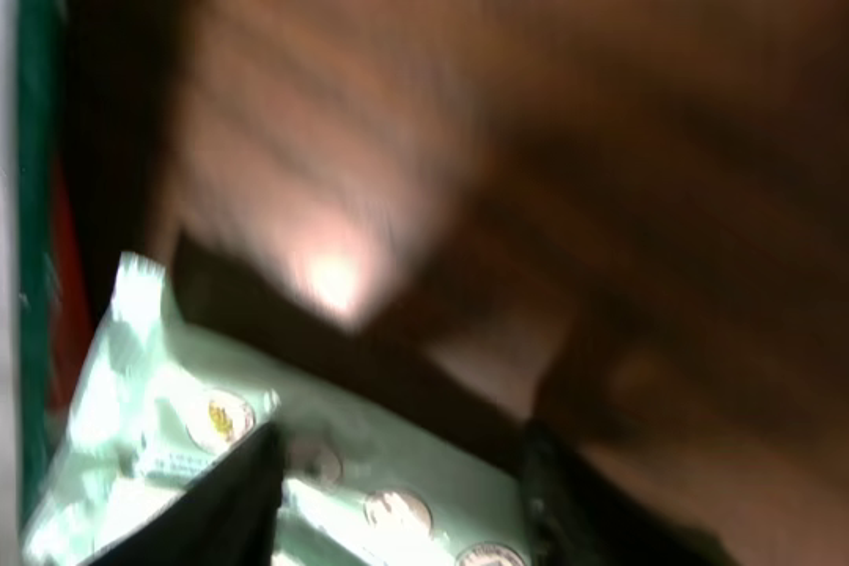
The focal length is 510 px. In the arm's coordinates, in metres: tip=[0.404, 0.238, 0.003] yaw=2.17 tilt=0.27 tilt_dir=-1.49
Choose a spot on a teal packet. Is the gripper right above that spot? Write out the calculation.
Teal packet: pixel (393, 500)
Spot straight below the gripper: (396, 452)
Gap right in the picture ≈ 0.001 m
Gap up in the picture ≈ -0.008 m
Picture right, in the arm's axes = (cos(yaw), sin(yaw)) = (cos(2.17), sin(2.17)) = (-0.564, 0.826)
Picture up, in the arm's axes = (-sin(yaw), cos(yaw)) = (-0.826, -0.564)
Move = gap right × picture right + gap up × picture up = 0.001 × (-0.564, 0.826) + (-0.008) × (-0.826, -0.564) = (0.006, 0.005) m
Goal = tip + move = (0.404, 0.238) + (0.006, 0.005) = (0.410, 0.243) m
Distance to move = √(0.006² + 0.005²) = 0.008 m
Lined up (within 0.02 m)? 0.008 < 0.02, so yes
